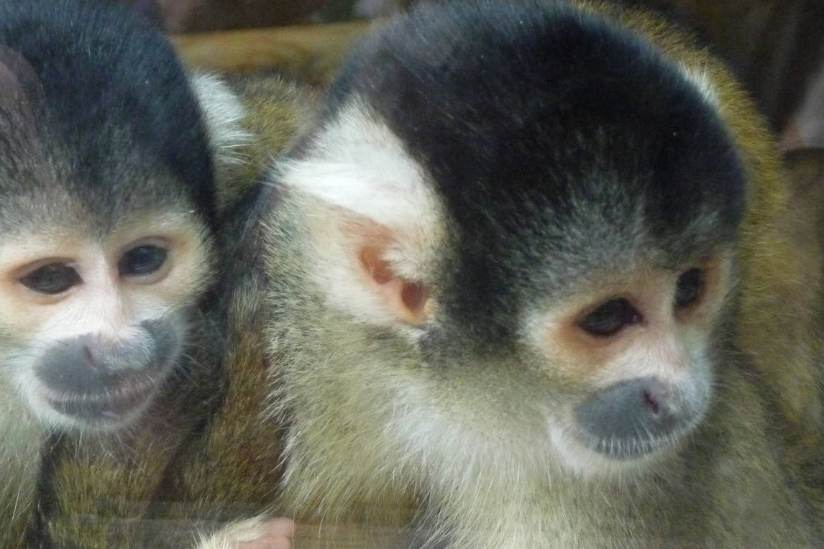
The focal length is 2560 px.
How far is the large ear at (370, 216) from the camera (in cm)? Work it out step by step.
Opposite edges: (341, 110), (424, 329)
Real size: about 4.2 cm
Size in the image = sqrt((424 - 341)^2 + (329 - 110)^2) = 234 px
Distance from the camera = focal length * real size / size in the image = 2560 * 4.2 / 234 = 45.9 cm
